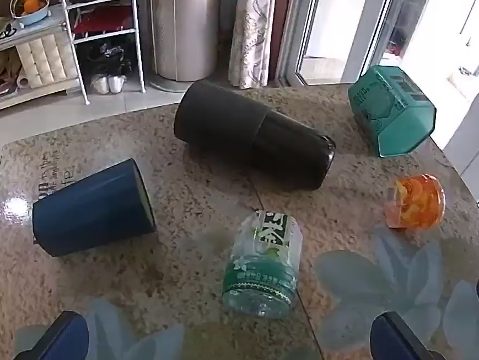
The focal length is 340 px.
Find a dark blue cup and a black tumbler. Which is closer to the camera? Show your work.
Dark blue cup: at (105, 208), depth ~ 29.4 cm
Black tumbler: at (215, 118), depth ~ 35.7 cm
Comparison: 29.4 < 35.7
Closer to the camera: dark blue cup
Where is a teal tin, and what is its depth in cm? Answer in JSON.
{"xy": [389, 106], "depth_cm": 38.1}
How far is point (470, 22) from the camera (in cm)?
173.0
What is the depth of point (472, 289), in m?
0.343
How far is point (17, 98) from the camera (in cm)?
147.7
